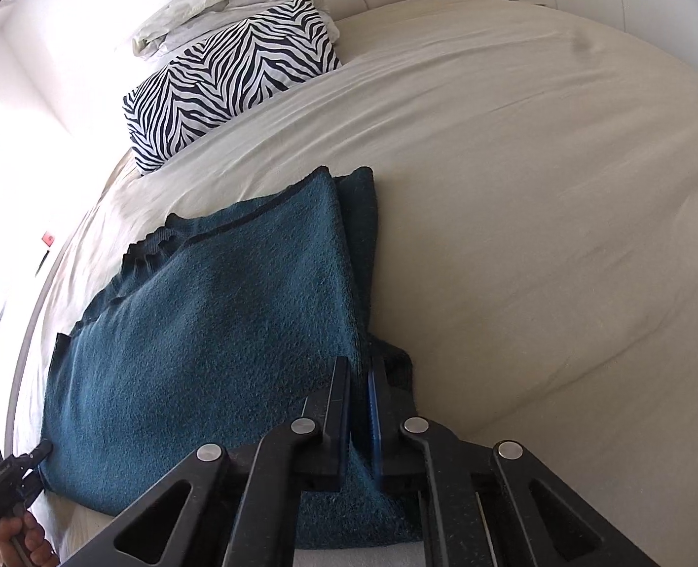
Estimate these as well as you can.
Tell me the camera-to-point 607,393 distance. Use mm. 100 millimetres
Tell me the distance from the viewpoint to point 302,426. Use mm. 78 millimetres
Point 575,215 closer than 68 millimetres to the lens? no
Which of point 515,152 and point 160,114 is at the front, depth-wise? point 515,152
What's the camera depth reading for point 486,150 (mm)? 223 millimetres
